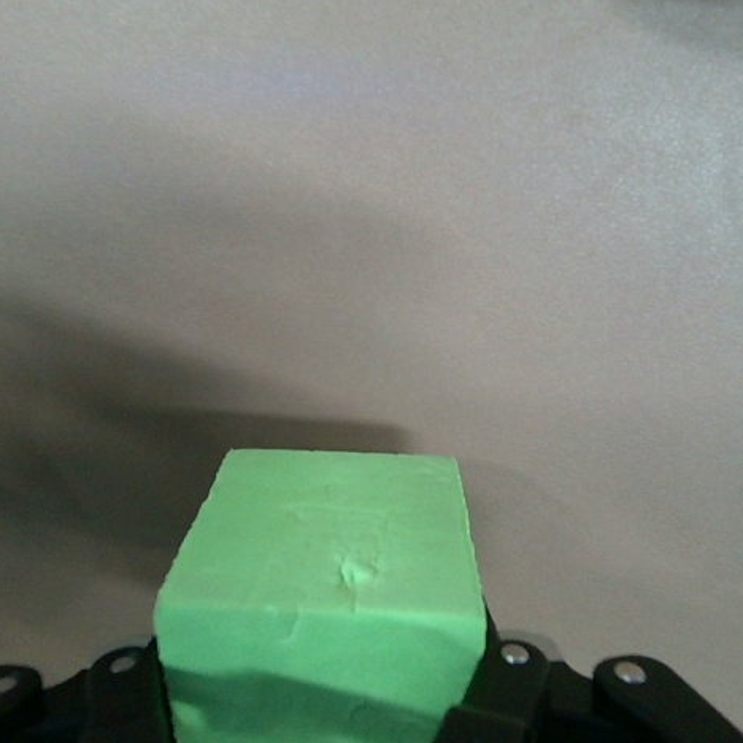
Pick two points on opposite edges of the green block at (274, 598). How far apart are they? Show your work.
True span ≈ 5.8 cm
Opposite edges: (157, 598), (481, 598)
Span in pixels = 481 − 157 = 324 px
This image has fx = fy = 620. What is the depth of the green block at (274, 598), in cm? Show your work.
Depth = focal length × true span ÷ span in pixels = 620 × 5.8 ÷ 324 = 11.1 cm
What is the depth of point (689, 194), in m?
0.159
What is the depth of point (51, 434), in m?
0.192
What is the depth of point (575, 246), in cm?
16.5
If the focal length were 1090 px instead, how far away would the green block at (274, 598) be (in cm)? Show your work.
Depth = focal length × true span ÷ span in pixels = 1090 × 5.8 ÷ 324 = 19.5 cm
